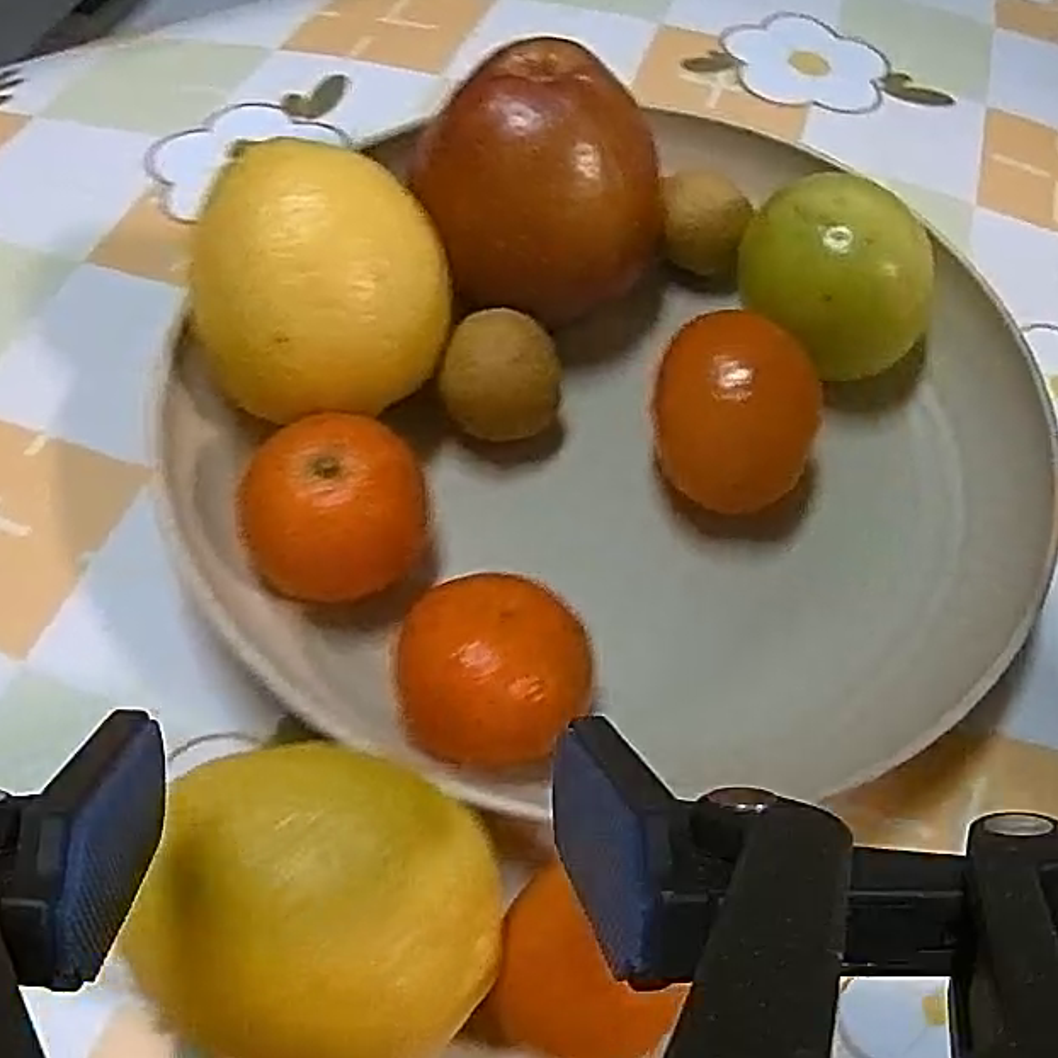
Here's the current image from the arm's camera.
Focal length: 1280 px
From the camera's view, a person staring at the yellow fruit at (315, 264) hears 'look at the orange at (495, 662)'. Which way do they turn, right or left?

right

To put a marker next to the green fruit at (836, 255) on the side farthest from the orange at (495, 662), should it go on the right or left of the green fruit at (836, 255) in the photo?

right

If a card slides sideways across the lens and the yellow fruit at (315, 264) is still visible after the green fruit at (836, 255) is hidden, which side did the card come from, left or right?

right

